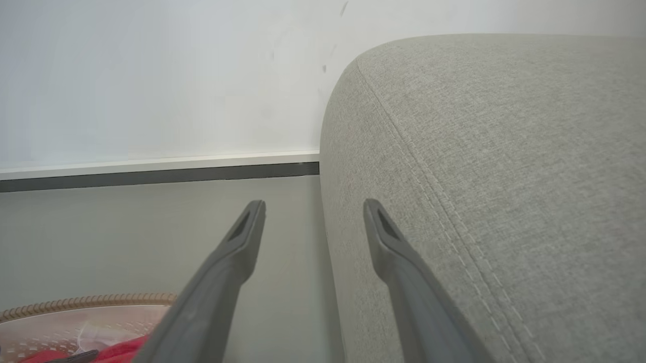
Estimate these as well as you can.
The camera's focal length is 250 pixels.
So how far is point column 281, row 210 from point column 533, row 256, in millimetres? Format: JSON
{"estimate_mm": 474}
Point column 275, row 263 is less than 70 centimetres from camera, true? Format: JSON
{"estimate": true}
